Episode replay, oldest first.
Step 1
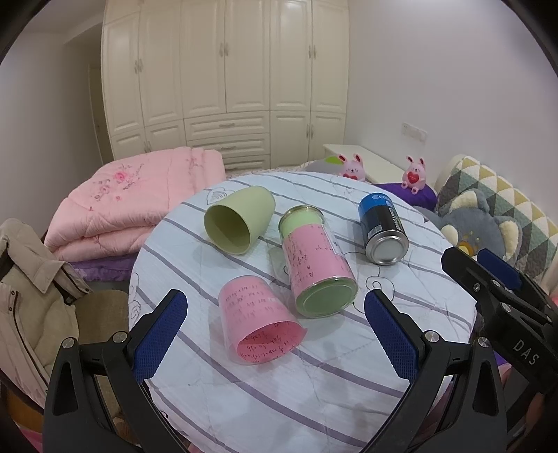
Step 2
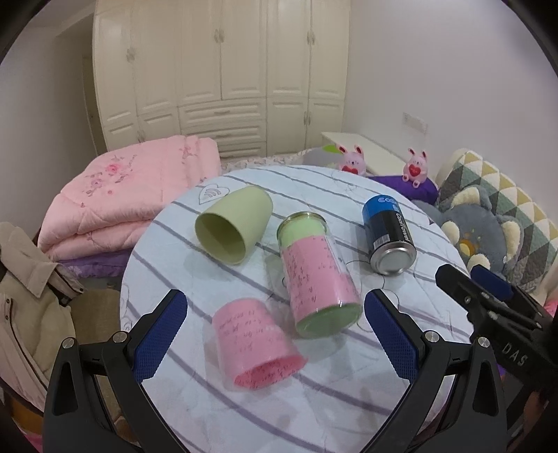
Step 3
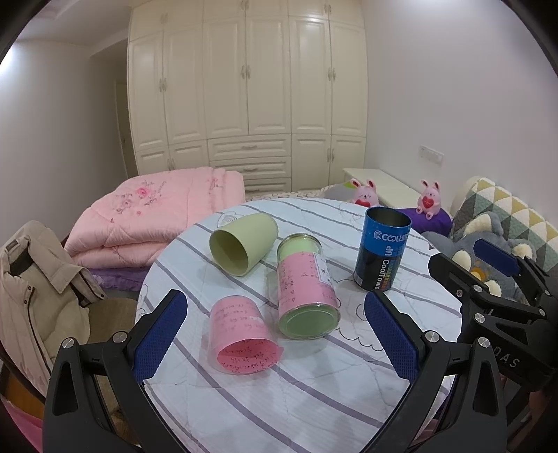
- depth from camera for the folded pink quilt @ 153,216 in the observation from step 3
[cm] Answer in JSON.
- {"estimate_cm": 83.1}
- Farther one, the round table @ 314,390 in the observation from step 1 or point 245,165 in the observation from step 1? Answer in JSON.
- {"estimate": "point 245,165 in the observation from step 1"}
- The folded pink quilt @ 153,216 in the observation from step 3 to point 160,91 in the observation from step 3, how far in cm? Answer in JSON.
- {"estimate_cm": 151.0}
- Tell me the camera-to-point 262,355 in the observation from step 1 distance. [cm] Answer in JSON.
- {"estimate_cm": 17.8}
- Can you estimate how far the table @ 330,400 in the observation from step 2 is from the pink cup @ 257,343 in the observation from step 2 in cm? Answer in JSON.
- {"estimate_cm": 9.7}
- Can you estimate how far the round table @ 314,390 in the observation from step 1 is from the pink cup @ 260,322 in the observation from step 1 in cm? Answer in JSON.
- {"estimate_cm": 8.7}
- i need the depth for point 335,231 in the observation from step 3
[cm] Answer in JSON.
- {"estimate_cm": 42.3}
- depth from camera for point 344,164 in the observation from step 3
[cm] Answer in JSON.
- {"estimate_cm": 206.7}
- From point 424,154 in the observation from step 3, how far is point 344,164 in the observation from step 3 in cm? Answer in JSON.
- {"estimate_cm": 98.4}
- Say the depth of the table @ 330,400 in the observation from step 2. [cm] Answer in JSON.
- {"estimate_cm": 14.5}
